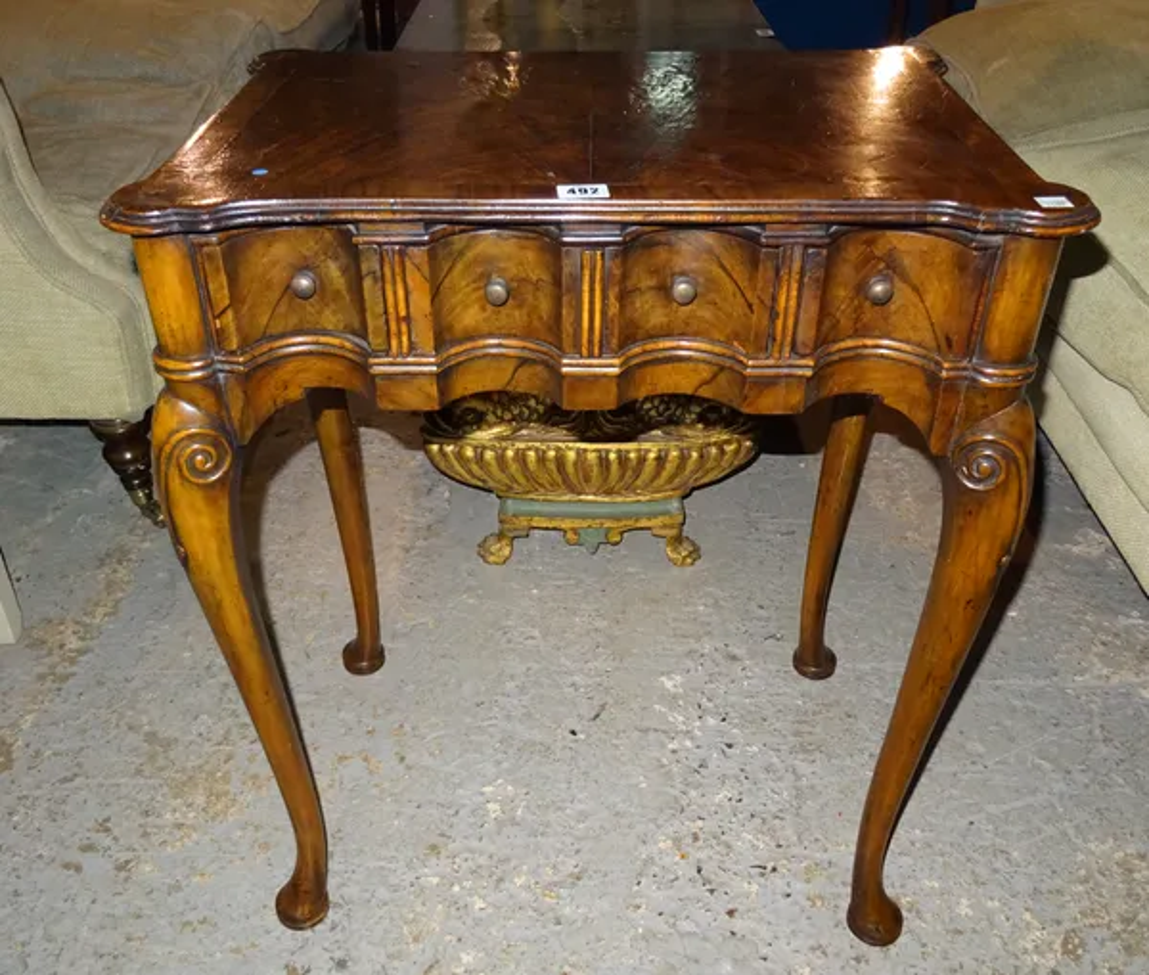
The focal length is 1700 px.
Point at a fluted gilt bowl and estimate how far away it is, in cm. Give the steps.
Pixel: (588, 462)
Edges: (431, 462), (742, 466)
Span in the image = √((742 − 431)² + (466 − 462)²) = 311 px
Actual span ≈ 32.0 cm
Depth = focal length × actual span / span in the image = 1700 × 32.0 / 311 = 174.9 cm
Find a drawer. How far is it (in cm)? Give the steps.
Pixel: (901, 292)
Edges: (803, 301), (987, 282)
Span in the image = √((987 − 803)² + (301 − 282)²) = 185 px
Actual span ≈ 12.5 cm
Depth = focal length × actual span / span in the image = 1700 × 12.5 / 185 = 114.9 cm
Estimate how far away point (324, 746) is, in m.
1.607
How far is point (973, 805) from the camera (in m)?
1.541
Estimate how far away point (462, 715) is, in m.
1.642
